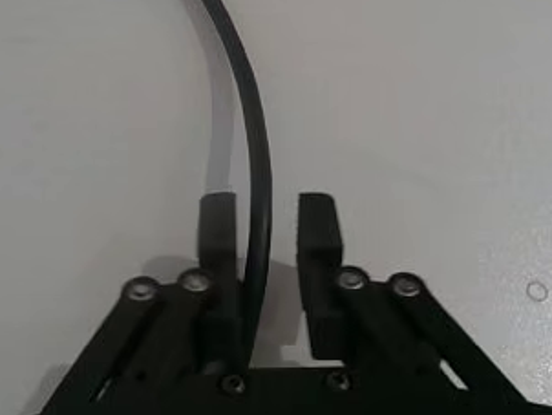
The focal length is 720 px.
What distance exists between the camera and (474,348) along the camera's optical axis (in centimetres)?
13.9

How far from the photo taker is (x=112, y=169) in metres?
0.179

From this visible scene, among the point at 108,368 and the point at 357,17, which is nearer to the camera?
the point at 108,368

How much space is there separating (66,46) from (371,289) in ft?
0.353

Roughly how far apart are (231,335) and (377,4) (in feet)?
0.376

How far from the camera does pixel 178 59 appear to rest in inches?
7.68

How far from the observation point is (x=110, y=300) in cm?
16.5

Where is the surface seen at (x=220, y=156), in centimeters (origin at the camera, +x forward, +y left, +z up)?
(18.2, 1.4, 1.3)

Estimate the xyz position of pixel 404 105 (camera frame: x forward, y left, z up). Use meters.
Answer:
(0.195, -0.035, 0.028)

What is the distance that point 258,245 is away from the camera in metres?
0.171

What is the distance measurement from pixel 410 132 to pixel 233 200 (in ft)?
0.177

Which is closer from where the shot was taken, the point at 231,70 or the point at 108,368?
the point at 108,368

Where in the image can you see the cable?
(242,81)

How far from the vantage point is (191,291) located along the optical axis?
0.149 m

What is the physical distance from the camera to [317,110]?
191 millimetres

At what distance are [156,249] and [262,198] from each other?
0.092 ft

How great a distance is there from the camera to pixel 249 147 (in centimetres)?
18.0
